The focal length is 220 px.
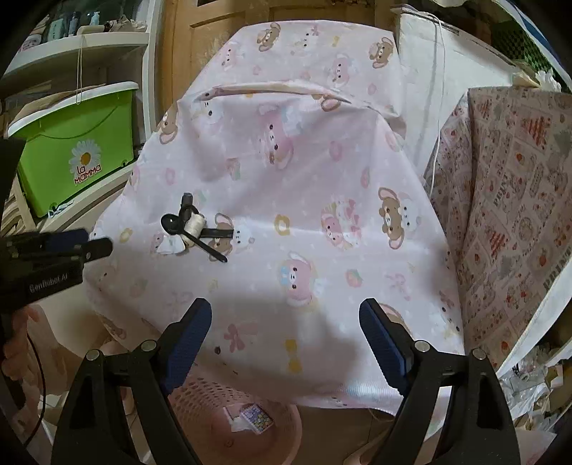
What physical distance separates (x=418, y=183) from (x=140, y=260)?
0.421 metres

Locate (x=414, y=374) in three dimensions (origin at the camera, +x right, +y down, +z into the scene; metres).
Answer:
(0.047, 0.048, 0.058)

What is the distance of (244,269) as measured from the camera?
262 mm

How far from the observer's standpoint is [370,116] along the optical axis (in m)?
0.246

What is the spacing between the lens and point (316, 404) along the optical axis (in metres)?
0.187

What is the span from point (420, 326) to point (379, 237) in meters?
0.159

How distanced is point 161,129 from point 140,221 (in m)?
0.159

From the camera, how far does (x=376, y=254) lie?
29.9 centimetres

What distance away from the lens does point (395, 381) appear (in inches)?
2.54

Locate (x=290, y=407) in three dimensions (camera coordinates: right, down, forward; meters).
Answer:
(0.008, 0.278, 0.292)

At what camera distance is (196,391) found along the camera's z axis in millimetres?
337

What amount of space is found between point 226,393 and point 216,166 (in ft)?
1.557

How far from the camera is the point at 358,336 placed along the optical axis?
19.4cm

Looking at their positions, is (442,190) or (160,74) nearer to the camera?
(442,190)

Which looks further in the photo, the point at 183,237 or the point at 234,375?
the point at 183,237

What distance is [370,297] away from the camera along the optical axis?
235 millimetres

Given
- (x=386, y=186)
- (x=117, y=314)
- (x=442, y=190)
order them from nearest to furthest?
1. (x=117, y=314)
2. (x=386, y=186)
3. (x=442, y=190)

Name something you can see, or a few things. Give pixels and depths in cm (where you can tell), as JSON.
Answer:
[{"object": "green storage box", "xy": [79, 150]}, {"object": "pink basket", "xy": [286, 429], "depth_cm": 30.5}, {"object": "pink cartoon-print cloth", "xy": [304, 186], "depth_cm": 29.4}, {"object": "printed wrapper", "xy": [256, 419], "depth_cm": 39.2}, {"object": "crumpled tissue", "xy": [172, 247], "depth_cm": 28.0}, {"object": "white roll", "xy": [195, 224], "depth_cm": 29.0}]
